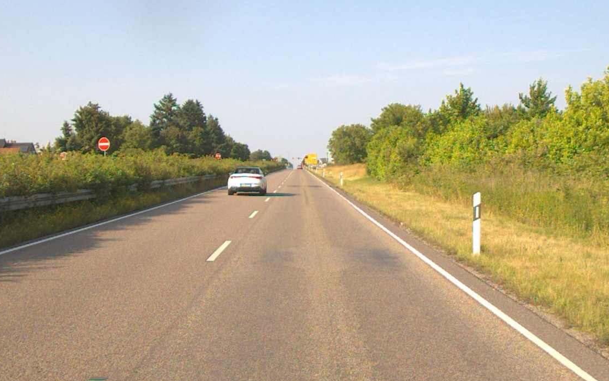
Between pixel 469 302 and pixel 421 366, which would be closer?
pixel 421 366

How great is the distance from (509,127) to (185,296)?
43971 millimetres

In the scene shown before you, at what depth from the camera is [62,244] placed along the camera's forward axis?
1728cm

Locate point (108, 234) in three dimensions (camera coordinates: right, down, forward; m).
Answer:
(-4.29, 0.92, 19.51)

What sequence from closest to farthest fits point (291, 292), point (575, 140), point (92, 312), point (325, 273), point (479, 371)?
point (479, 371), point (92, 312), point (291, 292), point (325, 273), point (575, 140)

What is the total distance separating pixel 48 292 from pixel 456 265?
21.0 ft

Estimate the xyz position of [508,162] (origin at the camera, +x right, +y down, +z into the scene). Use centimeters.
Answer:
(1019, -134, 4396)

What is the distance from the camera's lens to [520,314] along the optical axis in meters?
9.52

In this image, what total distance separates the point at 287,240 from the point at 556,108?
38400mm

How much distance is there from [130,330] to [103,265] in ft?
17.5

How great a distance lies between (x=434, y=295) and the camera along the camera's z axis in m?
10.8

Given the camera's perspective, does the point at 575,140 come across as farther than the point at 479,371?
Yes

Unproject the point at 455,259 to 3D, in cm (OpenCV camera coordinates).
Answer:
(265, 115, 1550)

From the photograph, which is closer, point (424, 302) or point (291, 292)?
point (424, 302)

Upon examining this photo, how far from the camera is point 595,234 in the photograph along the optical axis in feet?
70.3

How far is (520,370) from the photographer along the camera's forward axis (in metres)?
6.81

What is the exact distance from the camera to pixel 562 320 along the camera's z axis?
31.2 ft

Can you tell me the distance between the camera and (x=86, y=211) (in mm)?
23515

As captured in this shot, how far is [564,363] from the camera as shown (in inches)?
279

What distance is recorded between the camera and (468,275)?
503 inches

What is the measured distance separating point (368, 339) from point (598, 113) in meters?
36.9

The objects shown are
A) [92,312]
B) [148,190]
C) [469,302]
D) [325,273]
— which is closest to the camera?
[92,312]

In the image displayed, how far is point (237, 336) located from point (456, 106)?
51576 millimetres
